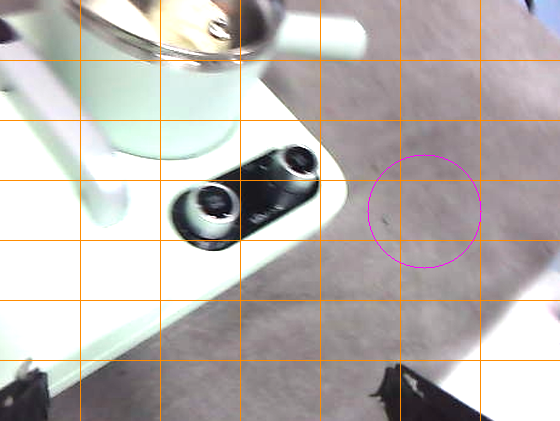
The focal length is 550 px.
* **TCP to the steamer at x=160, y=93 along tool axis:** 24 centimeters.
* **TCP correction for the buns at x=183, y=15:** 2 centimeters to the left, 9 centimeters up.
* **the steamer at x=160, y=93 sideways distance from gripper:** 4 centimeters to the left.
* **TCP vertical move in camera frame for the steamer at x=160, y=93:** Up.
